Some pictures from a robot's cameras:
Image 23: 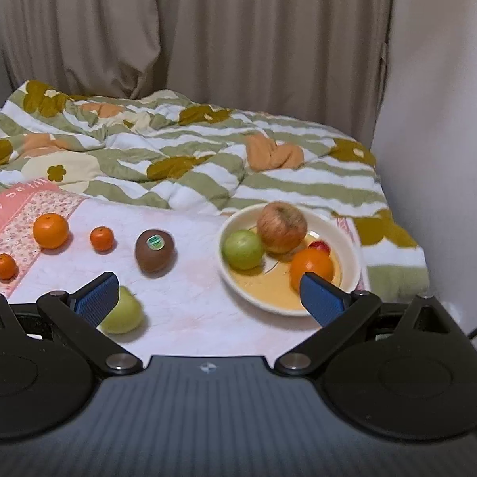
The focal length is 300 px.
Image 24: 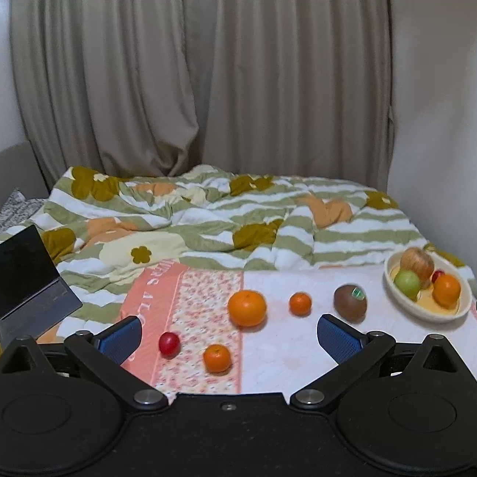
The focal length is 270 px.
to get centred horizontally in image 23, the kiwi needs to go right.
